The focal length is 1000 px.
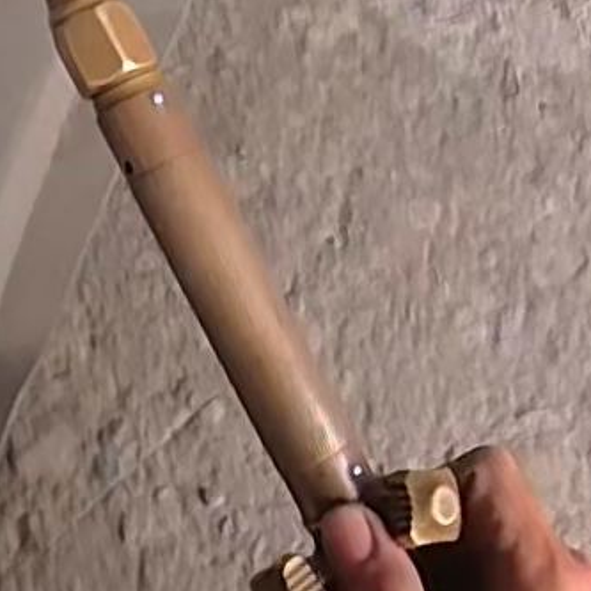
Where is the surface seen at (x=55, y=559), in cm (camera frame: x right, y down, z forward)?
(-12.4, 13.6, 55.0)

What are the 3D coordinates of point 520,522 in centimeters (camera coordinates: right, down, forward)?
(7.1, 7.1, 31.8)

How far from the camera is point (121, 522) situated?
556 millimetres

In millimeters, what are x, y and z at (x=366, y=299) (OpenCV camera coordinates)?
(42, 2, 590)

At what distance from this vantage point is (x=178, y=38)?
0.640 m

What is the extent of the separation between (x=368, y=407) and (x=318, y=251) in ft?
0.320

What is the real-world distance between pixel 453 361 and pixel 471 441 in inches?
1.81

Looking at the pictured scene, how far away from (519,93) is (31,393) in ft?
1.132

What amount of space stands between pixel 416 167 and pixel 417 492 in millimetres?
333

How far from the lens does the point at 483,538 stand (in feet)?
1.057

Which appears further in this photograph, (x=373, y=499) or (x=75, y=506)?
(x=75, y=506)

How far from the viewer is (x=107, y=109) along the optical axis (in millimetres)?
312

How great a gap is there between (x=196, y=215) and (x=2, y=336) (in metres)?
0.303

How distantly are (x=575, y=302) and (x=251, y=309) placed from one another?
32.3 cm

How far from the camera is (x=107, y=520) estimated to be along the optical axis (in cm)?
55.6

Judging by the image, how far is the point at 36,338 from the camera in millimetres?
583

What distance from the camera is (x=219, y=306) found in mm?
318

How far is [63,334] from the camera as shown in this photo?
58.4 cm

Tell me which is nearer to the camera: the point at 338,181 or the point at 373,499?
the point at 373,499

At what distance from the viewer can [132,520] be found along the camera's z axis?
55.6 cm

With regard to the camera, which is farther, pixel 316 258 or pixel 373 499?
pixel 316 258
